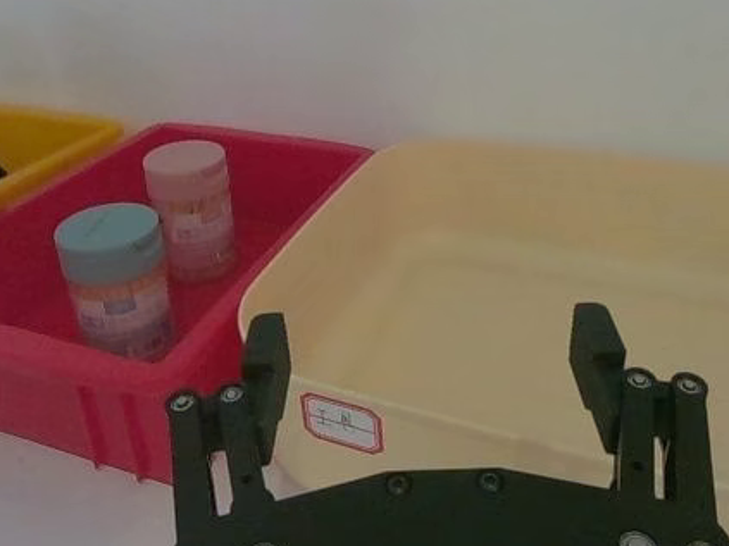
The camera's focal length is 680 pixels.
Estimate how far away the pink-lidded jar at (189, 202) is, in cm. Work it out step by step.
True size ≈ 8.8 cm
Edge pixels: (181, 141), (201, 279)
Size in pixels = sqrt((201 - 181)^2 + (279 - 141)^2) = 139 px
Depth = focal length * true size / size in pixels = 680 * 8.8 / 139 = 43.1 cm
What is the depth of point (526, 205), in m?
0.455
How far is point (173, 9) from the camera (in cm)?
47.7
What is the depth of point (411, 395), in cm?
35.0
